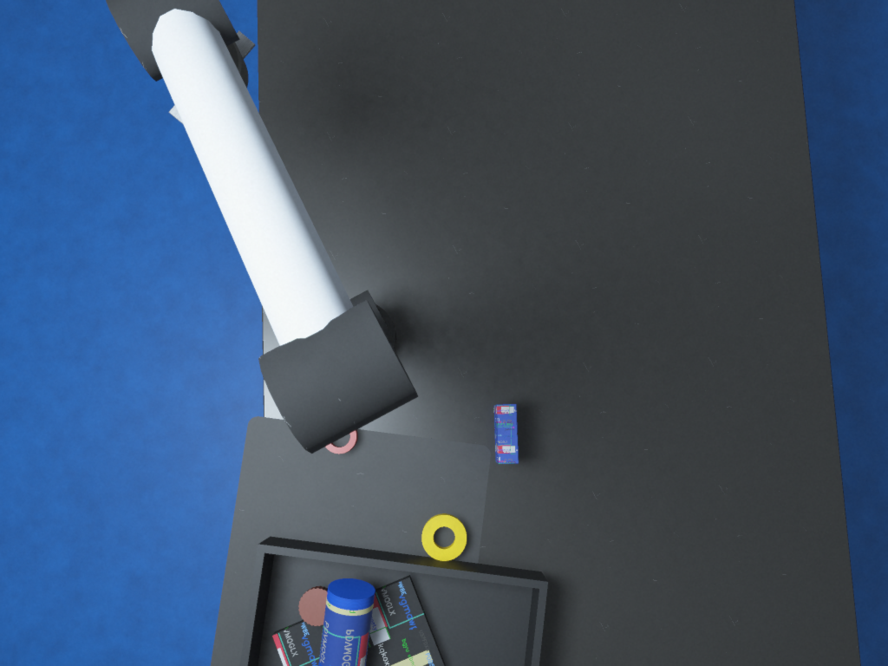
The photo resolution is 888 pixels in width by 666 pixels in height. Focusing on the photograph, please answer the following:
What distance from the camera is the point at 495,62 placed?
1.234 m

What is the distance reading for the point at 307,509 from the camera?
1.154m

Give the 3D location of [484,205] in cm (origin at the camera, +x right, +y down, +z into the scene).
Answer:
(6.2, -19.7, 120.7)

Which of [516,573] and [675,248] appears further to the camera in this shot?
[675,248]

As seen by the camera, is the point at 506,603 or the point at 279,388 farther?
the point at 506,603

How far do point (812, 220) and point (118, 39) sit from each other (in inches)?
72.18

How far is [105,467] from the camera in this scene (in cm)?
199.9

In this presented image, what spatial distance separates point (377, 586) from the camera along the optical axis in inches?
44.81

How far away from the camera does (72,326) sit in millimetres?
2041

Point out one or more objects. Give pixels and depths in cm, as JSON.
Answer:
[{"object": "cap", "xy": [313, 605], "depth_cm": 110.0}]

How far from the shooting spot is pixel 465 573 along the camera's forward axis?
1070 mm

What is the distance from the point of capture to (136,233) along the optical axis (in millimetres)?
2069

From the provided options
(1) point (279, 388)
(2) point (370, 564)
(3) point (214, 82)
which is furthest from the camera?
(2) point (370, 564)

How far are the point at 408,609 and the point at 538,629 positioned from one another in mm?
187

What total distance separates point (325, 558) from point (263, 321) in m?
0.364

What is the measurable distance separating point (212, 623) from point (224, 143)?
1631 mm

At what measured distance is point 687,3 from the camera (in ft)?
4.082

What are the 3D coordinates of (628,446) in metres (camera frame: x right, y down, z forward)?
(0.273, 0.168, 1.164)
